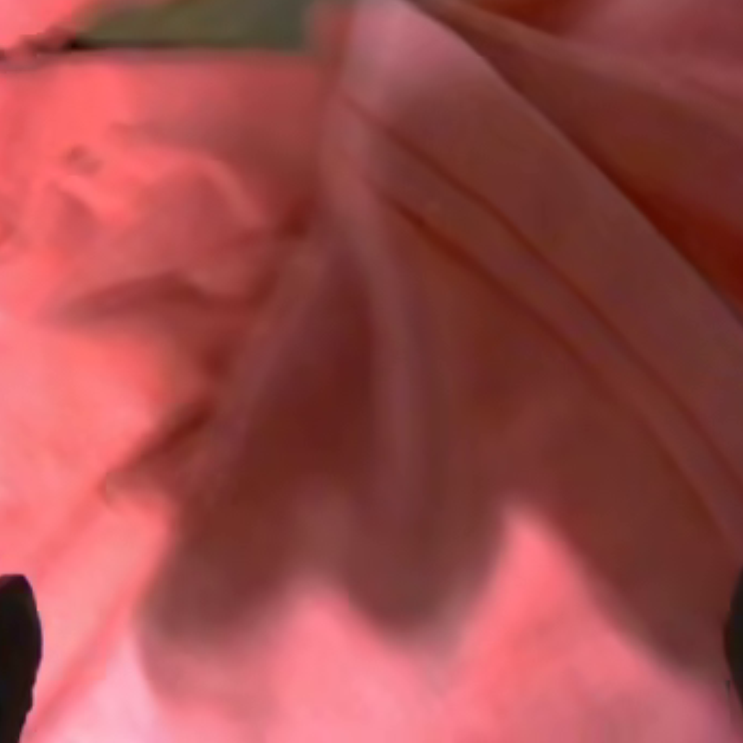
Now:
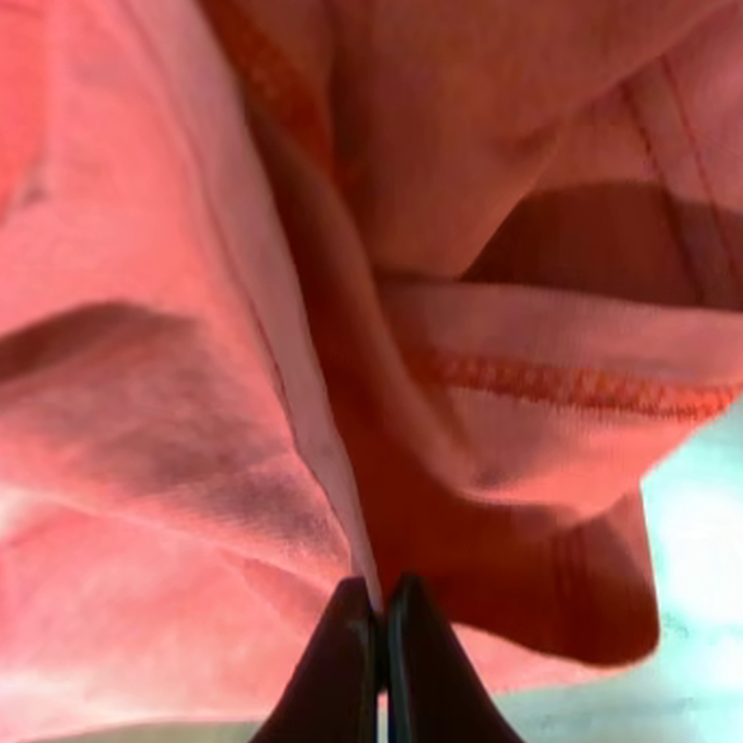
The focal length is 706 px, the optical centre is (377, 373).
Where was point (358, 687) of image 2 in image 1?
on the gripper
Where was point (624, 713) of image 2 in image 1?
out of view
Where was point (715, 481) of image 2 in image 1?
out of view
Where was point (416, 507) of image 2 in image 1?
out of view
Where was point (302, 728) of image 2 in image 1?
on the gripper
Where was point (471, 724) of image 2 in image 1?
on the gripper
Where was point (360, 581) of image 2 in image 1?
on the gripper
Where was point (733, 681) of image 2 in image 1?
out of view
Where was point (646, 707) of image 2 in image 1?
out of view
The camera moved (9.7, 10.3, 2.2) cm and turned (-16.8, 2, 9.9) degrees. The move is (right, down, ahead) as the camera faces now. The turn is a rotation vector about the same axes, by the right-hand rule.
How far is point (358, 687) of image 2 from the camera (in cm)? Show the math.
Match in image 1: it moves with the camera, so can't triangulate
Estimated depth: about 6.4 cm
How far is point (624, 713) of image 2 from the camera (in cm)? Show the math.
Match in image 1: out of view, so can't triangulate
Estimated depth: about 15.7 cm
